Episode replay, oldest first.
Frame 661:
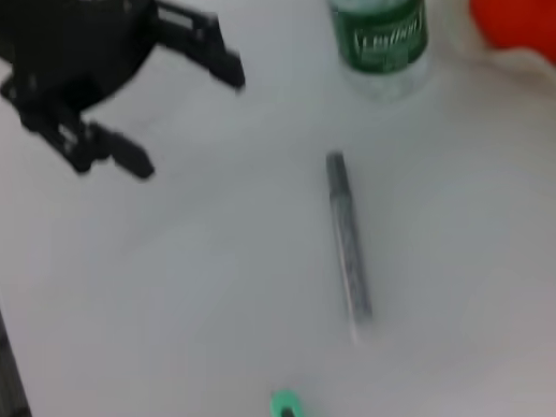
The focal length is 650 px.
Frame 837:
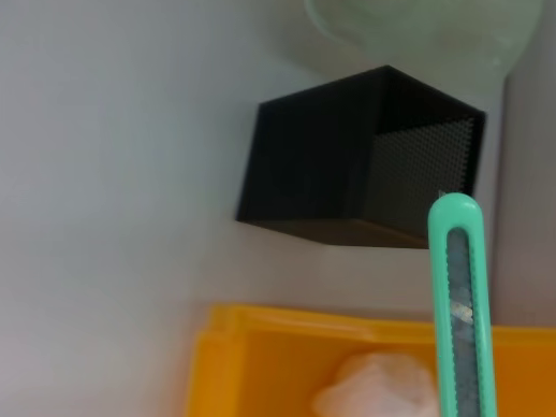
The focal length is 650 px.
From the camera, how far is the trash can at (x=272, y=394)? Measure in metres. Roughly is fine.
0.38 m
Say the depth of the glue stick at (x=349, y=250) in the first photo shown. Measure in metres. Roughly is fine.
0.37 m
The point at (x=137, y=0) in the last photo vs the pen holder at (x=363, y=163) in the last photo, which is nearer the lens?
the pen holder at (x=363, y=163) in the last photo
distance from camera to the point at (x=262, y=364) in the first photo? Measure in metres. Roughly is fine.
0.36 m
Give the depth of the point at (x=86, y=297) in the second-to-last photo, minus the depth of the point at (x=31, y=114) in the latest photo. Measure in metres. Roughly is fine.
0.10 m
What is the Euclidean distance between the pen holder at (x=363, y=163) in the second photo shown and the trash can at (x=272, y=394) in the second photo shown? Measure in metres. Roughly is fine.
0.16 m
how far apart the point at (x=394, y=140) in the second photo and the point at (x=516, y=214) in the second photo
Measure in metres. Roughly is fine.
0.22 m
